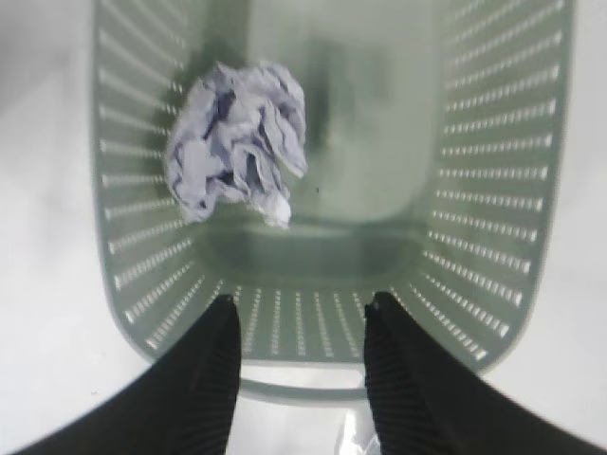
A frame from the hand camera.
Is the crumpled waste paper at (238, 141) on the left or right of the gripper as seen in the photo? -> Left.
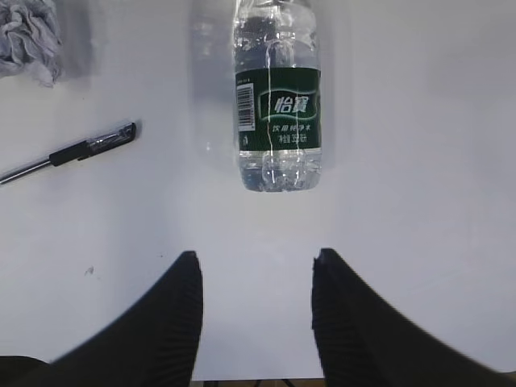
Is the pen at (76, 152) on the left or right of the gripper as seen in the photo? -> Left.
